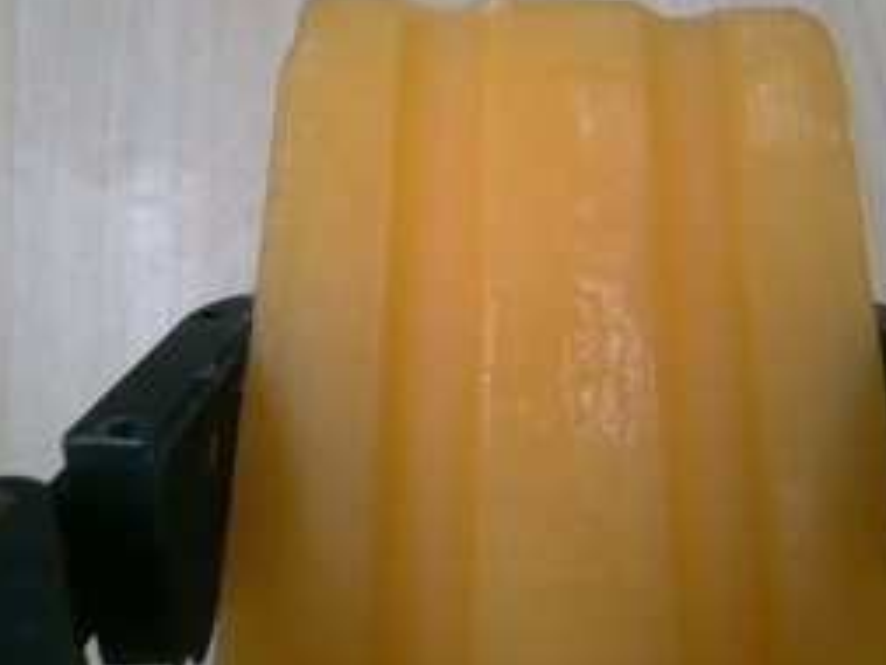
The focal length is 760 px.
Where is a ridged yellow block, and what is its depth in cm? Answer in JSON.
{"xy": [565, 495], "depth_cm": 7.4}
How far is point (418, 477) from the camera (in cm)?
7.5
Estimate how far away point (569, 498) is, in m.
0.07
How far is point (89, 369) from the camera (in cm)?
20.2
